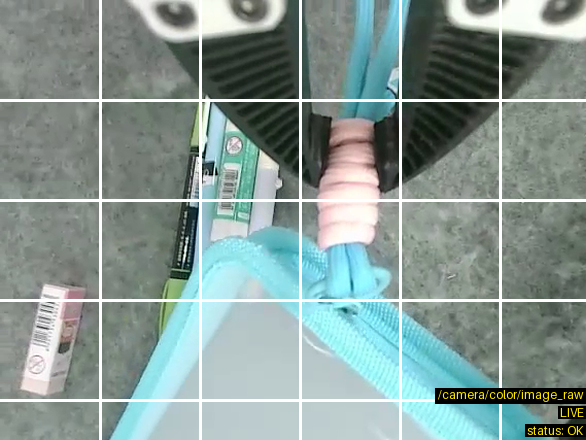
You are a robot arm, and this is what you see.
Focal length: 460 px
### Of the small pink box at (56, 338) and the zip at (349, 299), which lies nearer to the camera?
the zip

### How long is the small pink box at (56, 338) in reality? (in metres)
about 0.06m

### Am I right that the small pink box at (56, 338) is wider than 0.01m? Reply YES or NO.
YES

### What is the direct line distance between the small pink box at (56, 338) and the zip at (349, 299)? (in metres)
about 0.22m

